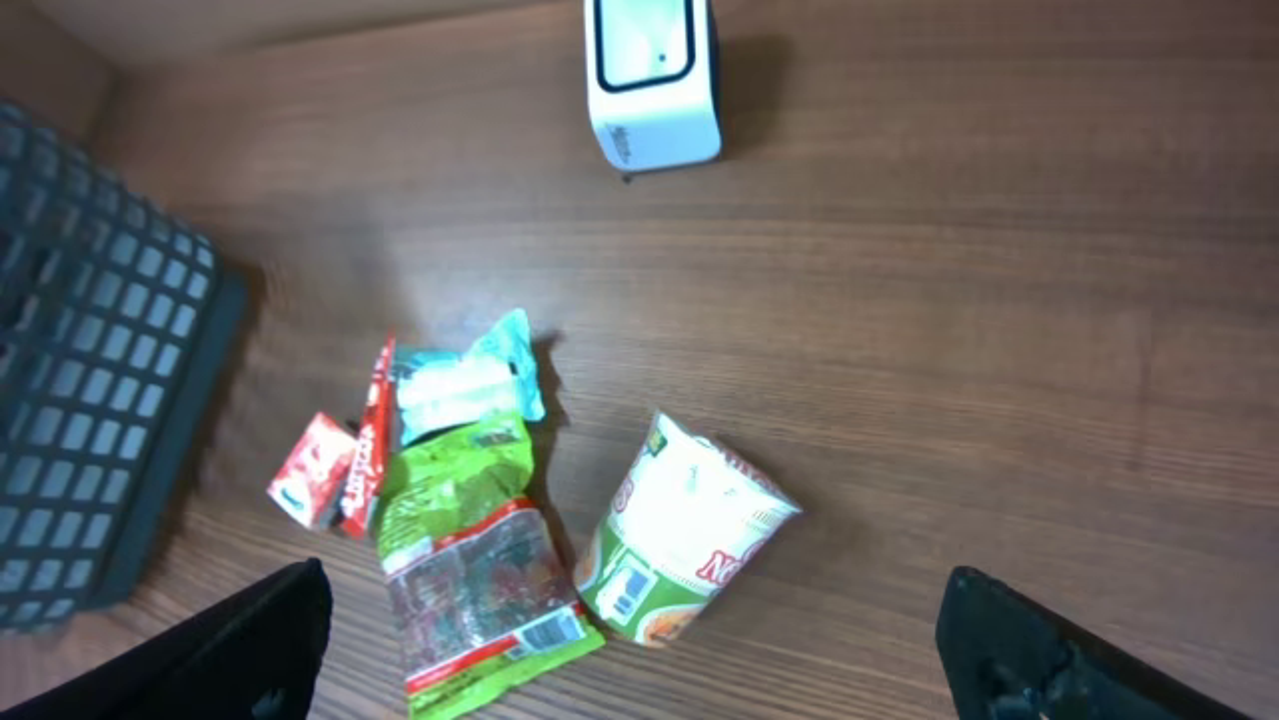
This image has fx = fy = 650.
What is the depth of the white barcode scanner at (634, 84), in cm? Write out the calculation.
Actual span ≈ 9.1 cm
Opposite edges: (589, 87), (717, 81)
Span in pixels = √((717 − 589)² + (87 − 81)²) = 128 px
Depth = focal length × actual span ÷ span in pixels = 650 × 9.1 ÷ 128 = 46.2 cm
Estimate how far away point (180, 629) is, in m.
0.07
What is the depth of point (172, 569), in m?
0.54
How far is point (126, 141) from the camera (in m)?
0.79
